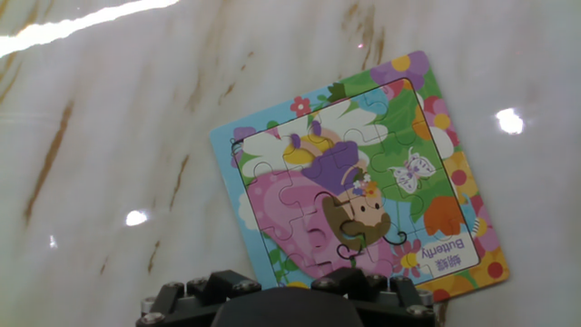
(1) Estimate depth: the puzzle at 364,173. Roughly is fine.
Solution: Around 0.26 metres.
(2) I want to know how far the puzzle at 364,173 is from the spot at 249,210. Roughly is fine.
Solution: About 0.08 metres apart.
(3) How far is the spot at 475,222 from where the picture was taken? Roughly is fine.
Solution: The spot at 475,222 sits about 0.25 metres away.
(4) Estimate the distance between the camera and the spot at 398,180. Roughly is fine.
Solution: Around 0.25 metres.
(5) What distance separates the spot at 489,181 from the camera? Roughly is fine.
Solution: Somewhere near 0.25 metres.
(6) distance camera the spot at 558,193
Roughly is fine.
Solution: Somewhere near 0.25 metres.
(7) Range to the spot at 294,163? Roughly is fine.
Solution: Maybe 0.26 metres.
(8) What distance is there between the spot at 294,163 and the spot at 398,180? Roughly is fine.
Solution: My estimate is 0.07 metres.
